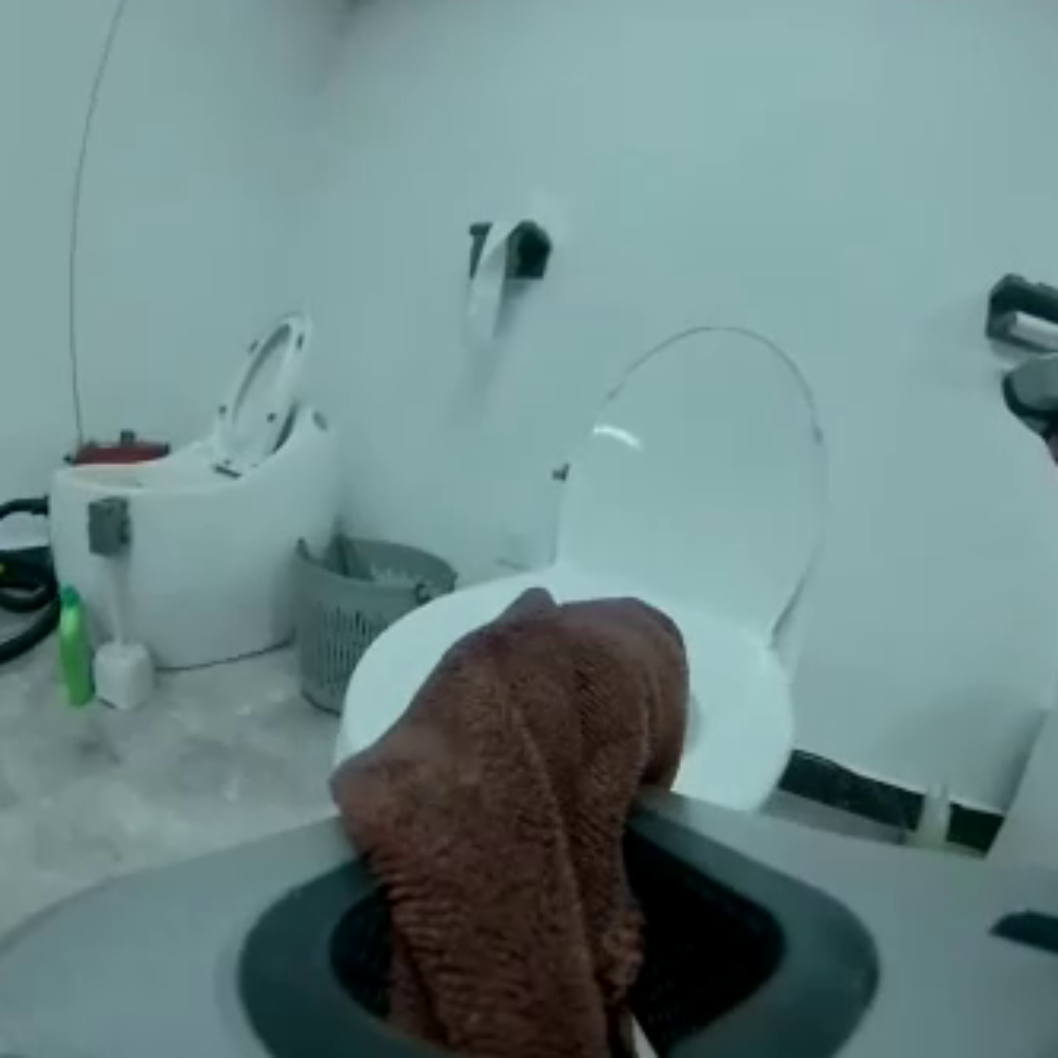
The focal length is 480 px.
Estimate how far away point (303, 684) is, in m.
0.93
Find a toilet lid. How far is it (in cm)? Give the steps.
Position in the image: (694, 490)
Edge pixels: (592, 426), (825, 510)
Size in the image = √((825 - 592)² + (510 - 426)²) = 248 px
Real size ≈ 34.9 cm
Depth = focal length · real size / size in the image = 480 · 34.9 / 248 = 67.5 cm
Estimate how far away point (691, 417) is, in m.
0.66
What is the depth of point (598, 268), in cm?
101.0
